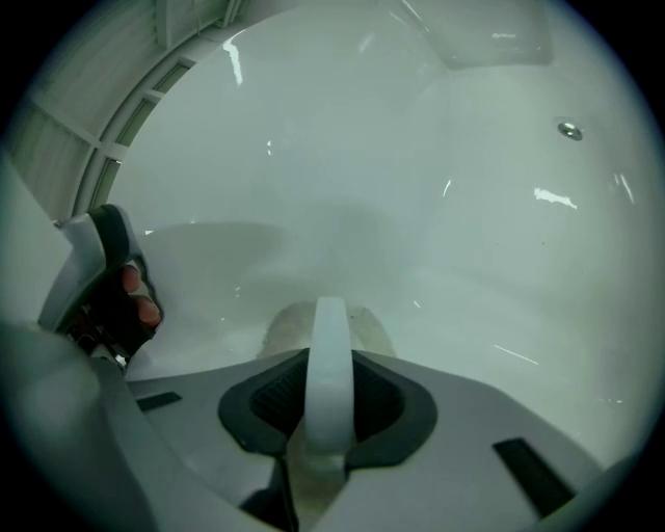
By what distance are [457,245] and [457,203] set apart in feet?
0.300

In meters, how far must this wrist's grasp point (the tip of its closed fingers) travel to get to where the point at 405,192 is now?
0.268

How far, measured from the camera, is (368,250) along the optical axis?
0.220 m

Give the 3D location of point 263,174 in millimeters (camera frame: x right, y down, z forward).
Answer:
(-81, -114, 156)

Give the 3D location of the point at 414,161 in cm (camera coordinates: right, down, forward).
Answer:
(15.1, -20.7, 23.8)

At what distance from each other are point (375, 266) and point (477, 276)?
0.593 ft

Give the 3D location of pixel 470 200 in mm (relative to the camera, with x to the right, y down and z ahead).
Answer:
(268, -142, 233)

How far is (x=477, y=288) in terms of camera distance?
0.207 meters

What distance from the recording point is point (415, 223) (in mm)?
243

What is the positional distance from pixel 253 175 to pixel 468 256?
34.5 cm

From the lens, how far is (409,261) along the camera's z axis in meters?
0.239

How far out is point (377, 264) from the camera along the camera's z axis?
0.741 ft

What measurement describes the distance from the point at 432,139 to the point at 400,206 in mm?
215

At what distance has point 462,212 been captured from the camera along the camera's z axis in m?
0.240

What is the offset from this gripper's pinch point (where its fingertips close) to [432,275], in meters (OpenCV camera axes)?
(0.175, -0.047, 0.133)

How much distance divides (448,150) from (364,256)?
33.7cm

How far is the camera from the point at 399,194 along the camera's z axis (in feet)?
0.775

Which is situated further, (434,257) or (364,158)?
(434,257)

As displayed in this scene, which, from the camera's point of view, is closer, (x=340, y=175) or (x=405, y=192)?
(x=340, y=175)

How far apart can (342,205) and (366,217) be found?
1.63 inches

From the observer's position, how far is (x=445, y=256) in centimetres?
24.4

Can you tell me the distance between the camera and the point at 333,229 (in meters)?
0.195
